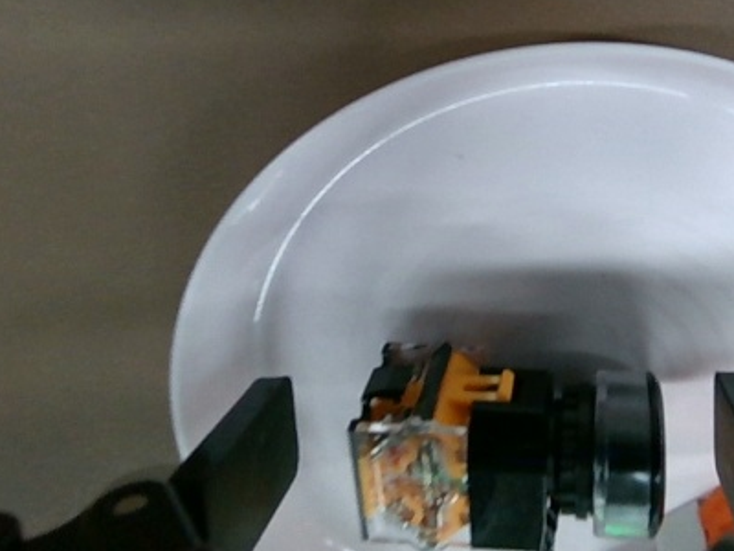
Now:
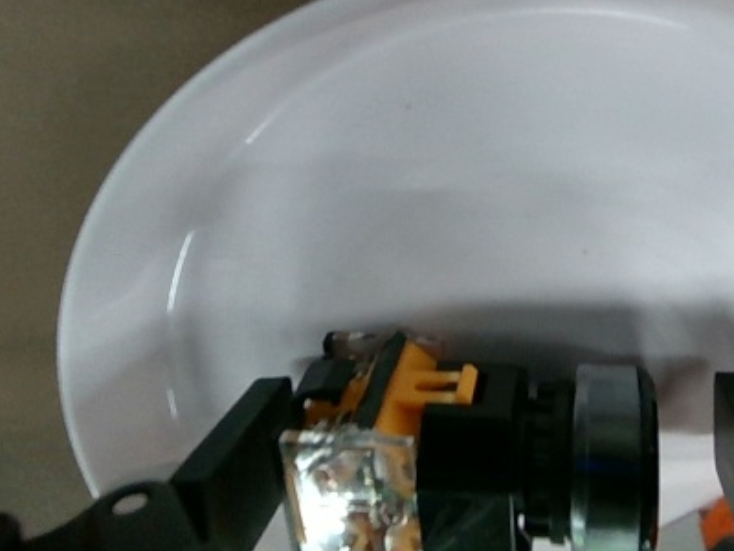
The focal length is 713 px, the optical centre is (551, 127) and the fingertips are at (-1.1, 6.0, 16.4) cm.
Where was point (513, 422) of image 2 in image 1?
[545, 416]
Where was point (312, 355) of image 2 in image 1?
[375, 361]
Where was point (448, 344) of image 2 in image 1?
[487, 352]
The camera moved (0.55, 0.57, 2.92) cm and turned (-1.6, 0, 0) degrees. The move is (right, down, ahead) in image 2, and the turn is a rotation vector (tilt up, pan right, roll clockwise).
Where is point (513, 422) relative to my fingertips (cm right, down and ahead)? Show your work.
Match in image 1: (545, 416)
Lens distortion: small
Without the rotation = (545, 416) rotated by (1.6, 0, 0) degrees = (545, 393)
Disparity in x = 545 - 513 = 32 px
Pixels from centre = 545 - 551 = -6 px
Depth = (focal length * move right - pixels from centre * move ahead) / disparity = (713 * 0.55 - (-6) * 2.92) / 32 = (392.15 - (-17.52)) / 32 = 409.67 / 32 = 12.8 cm
Right of the camera = (x - centre x) * depth / focal length = (513 - 551) * 12.8 / 713 = -0.7 cm
Down from the camera = (y - centre y) * depth / focal length = (422 - 127) * 12.8 / 713 = 5.3 cm
From the fingertips = (right, down, depth) - fingertips = (-0.7, 5.3, 12.8) - (-1.1, 6.0, 16.4) = (0.4, -0.7, -3.6) cm
Would the fingertips close on that exact spot? maybe
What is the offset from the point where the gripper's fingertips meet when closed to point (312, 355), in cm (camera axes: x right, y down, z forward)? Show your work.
Match in image 1: (375, 361)
Lens distortion: small
Without the rotation = (375, 361) rotated by (1.6, 0, 0) degrees = (377, 339)
Disparity in x = 377 - 312 = 65 px
Pixels from centre = 377 - 551 = -174 px
Depth = (focal length * move right - pixels from centre * move ahead) / disparity = (713 * 0.55 - (-174) * 2.92) / 65 = (392.15 - (-508.08)) / 65 = 900.23 / 65 = 13.8 cm
Right of the camera = (x - centre x) * depth / focal length = (312 - 551) * 13.8 / 713 = -4.6 cm
Down from the camera = (y - centre y) * depth / focal length = (355 - 127) * 13.8 / 713 = 4.4 cm
From the fingertips = (right, down, depth) - fingertips = (-4.6, 4.4, 13.8) - (-1.1, 6.0, 16.4) = (-3.5, -1.6, -2.6) cm
Would the fingertips close on that exact spot? no
